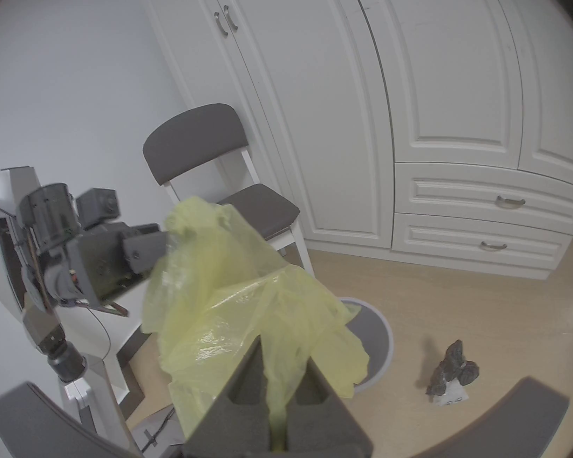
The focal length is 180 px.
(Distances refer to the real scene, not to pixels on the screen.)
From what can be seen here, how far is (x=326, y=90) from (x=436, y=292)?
787 mm

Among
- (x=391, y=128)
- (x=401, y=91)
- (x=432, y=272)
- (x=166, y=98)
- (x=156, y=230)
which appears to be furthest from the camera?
(x=166, y=98)

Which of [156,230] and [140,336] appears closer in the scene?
[156,230]

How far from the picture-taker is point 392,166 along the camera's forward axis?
511mm

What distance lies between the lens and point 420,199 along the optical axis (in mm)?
522

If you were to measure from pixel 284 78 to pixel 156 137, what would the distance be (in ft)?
1.595

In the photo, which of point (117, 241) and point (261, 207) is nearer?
point (117, 241)

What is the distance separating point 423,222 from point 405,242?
0.373ft

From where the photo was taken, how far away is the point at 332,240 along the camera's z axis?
2.727ft

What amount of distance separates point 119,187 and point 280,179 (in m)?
0.777

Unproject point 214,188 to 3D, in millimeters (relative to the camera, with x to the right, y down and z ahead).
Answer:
(-465, -266, 1118)

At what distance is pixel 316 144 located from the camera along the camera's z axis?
58.8 centimetres

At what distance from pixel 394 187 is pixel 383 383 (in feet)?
1.997

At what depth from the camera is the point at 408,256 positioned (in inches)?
26.77

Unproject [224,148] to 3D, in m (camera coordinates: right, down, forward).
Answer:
(-0.230, -0.306, 0.633)

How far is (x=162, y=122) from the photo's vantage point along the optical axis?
0.785m

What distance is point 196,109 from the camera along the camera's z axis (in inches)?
21.75

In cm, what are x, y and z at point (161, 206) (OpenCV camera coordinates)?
(-66.8, -12.9, 84.8)

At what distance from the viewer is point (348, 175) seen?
0.606 metres

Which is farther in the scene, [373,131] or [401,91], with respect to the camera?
[373,131]

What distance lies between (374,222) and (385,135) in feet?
1.064

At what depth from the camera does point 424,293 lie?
1.881 ft

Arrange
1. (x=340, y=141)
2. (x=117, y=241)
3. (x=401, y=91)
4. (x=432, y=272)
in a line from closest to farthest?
(x=117, y=241) → (x=401, y=91) → (x=340, y=141) → (x=432, y=272)
